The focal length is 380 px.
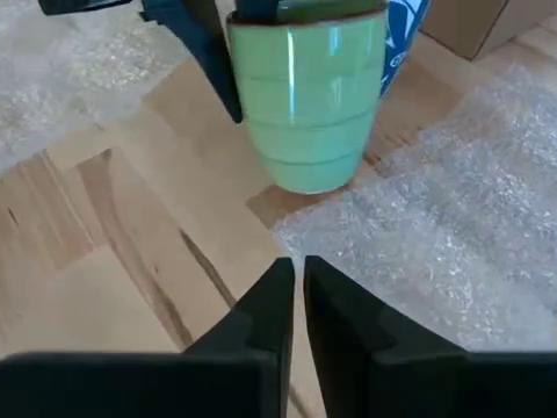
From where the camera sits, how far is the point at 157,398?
1.36 inches

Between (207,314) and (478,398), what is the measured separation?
17.4 centimetres

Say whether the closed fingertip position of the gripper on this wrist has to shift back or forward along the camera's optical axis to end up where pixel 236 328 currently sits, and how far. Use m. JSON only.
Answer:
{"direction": "back", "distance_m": 0.046}

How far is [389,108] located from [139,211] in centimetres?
20.1

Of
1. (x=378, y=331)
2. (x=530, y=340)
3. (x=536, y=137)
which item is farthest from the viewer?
(x=536, y=137)

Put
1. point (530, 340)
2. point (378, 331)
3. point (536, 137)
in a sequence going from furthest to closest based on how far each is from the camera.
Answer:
point (536, 137) > point (530, 340) > point (378, 331)

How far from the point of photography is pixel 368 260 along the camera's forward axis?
218 millimetres

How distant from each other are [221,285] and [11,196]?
15.4 cm

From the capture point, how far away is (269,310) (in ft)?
0.23

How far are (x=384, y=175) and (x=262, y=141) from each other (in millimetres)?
96

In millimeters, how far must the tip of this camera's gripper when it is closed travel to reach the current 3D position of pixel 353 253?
117

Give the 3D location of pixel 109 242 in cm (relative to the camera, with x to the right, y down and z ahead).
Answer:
(-10.0, 2.0, 22.0)

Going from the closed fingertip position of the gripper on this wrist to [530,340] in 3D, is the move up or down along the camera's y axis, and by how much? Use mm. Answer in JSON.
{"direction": "down", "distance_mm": 49}

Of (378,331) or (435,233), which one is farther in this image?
(435,233)

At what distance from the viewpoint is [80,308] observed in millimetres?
197

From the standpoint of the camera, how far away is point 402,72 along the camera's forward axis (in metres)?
0.32

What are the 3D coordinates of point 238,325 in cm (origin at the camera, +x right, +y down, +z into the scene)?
(-0.7, 2.0, 6.5)

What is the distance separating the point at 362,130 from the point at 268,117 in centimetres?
5.1

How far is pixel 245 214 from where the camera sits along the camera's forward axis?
23.5cm

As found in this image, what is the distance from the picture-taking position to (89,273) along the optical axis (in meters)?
0.21

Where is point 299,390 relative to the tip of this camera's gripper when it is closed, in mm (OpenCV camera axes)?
(3, 67, 69)

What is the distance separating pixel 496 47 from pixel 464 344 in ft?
0.94

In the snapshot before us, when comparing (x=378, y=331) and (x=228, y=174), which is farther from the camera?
(x=228, y=174)

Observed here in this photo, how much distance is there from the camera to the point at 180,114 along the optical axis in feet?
0.94

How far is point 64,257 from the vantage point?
0.21m

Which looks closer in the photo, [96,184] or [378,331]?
[378,331]

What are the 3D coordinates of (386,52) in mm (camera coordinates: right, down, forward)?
(75, -108, 262)
